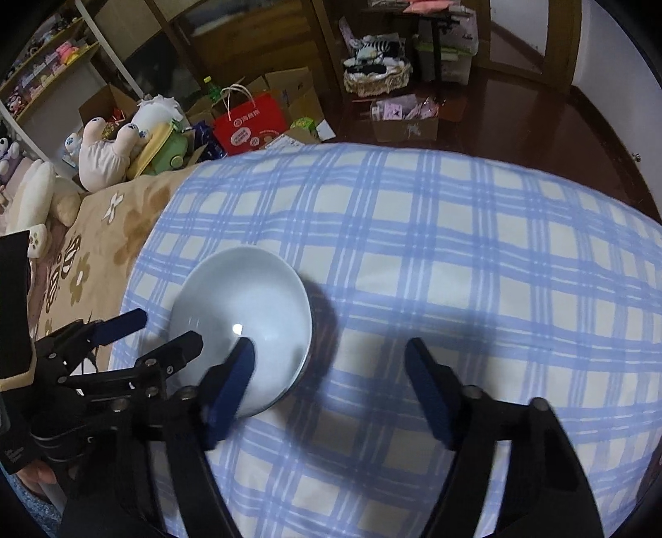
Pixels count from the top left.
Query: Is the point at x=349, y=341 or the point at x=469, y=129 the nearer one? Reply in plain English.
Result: Checking the point at x=349, y=341 against the point at x=469, y=129, the one with less depth is the point at x=349, y=341.
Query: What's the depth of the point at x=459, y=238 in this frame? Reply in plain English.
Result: The camera is separated from the point at x=459, y=238 by 16.1 cm.
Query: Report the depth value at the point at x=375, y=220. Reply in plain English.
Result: Relative to the camera, the point at x=375, y=220 sits at a depth of 18.3 cm.
